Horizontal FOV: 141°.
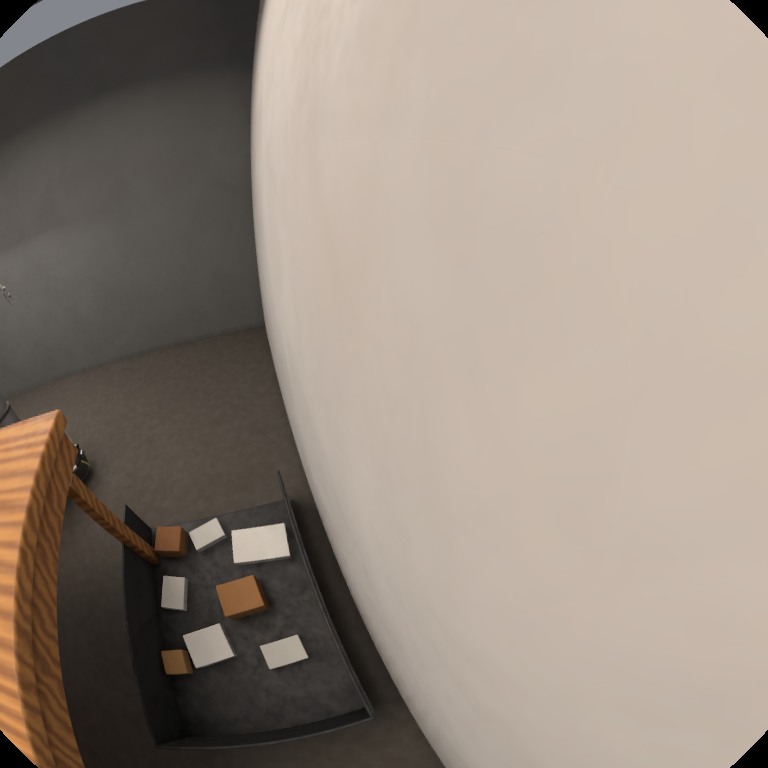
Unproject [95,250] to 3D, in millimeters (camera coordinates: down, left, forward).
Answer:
(-879, 1900, 1286)

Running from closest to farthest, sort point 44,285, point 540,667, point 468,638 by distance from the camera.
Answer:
point 540,667 < point 468,638 < point 44,285

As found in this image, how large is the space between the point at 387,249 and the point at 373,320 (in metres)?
0.04

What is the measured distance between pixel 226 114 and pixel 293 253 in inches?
72.92

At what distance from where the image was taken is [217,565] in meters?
0.91

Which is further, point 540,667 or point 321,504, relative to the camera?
point 321,504

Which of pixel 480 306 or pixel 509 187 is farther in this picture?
pixel 480 306

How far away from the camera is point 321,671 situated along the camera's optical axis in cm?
67.9

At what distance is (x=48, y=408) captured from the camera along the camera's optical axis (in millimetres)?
1329

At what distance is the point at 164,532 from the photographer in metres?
0.90

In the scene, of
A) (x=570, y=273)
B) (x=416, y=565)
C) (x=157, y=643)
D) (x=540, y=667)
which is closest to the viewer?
(x=570, y=273)

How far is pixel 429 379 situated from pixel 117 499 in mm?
1656

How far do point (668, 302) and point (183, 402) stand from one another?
6.402 ft

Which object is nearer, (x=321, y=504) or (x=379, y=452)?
(x=379, y=452)

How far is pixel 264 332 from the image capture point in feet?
7.12

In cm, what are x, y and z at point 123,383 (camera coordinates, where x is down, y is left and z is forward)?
(-0.3, 179.5, 162.2)

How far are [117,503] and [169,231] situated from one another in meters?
1.63

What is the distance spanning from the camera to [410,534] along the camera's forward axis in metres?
0.19

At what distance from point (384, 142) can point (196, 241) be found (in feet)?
6.99

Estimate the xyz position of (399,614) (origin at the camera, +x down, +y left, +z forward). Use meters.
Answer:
(0.266, -0.018, 0.291)

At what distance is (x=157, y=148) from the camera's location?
1131mm

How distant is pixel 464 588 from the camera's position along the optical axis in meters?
0.13

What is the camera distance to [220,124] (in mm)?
1227
